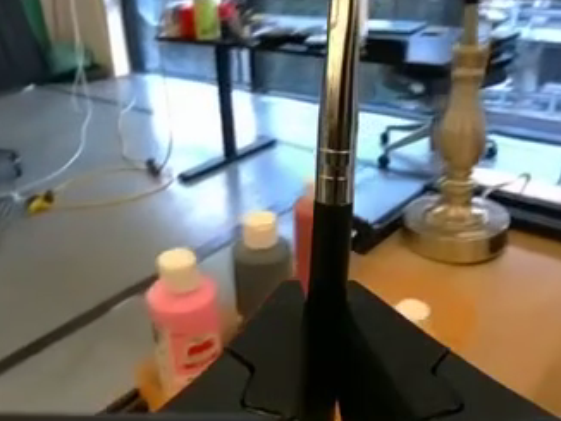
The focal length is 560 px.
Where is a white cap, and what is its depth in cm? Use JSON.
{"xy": [179, 274], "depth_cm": 38.8}
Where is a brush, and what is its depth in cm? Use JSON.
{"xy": [332, 220], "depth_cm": 9.2}
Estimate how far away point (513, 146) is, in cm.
321.5
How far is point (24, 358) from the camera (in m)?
1.811
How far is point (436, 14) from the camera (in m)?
3.167
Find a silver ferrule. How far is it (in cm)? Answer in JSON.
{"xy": [348, 11], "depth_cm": 9.0}
